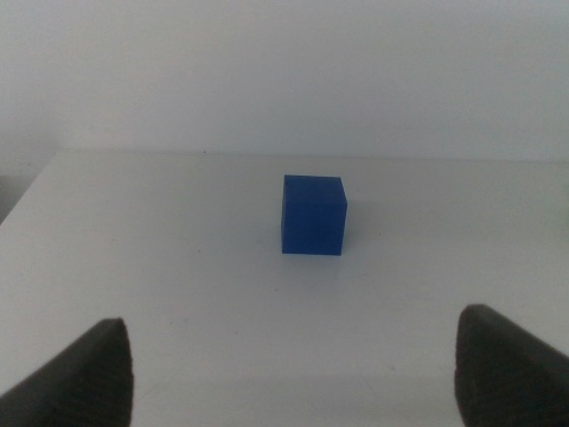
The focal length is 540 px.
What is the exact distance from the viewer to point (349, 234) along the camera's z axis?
1.631 ft

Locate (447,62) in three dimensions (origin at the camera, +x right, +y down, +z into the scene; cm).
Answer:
(18.4, -17.0, 60.6)

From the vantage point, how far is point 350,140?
64.9cm

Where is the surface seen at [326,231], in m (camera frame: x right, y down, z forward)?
(0.035, 0.015, 0.449)

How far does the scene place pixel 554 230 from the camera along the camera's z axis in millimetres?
515

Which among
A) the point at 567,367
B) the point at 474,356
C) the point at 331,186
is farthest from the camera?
the point at 331,186

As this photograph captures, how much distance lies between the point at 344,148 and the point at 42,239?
0.35 metres

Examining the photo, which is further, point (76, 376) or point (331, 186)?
point (331, 186)

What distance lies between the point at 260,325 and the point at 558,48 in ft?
1.55

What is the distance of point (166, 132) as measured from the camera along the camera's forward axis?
2.090 feet

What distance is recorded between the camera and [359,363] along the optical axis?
0.35 meters

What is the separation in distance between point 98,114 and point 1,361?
351 mm

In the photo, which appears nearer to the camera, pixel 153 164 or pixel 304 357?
pixel 304 357

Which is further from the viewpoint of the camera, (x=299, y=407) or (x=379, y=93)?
(x=379, y=93)

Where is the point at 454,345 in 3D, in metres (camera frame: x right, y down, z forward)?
(0.116, 0.091, 0.367)

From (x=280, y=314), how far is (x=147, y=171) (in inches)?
11.38

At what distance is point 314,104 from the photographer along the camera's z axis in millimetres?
626

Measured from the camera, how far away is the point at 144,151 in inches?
25.52

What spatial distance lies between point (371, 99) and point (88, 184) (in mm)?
330

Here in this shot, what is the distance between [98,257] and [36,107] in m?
0.27

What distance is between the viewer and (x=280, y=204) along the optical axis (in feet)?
1.79

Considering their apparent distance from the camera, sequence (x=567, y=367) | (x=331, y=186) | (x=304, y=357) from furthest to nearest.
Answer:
(x=331, y=186) → (x=304, y=357) → (x=567, y=367)

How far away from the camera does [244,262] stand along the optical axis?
452mm
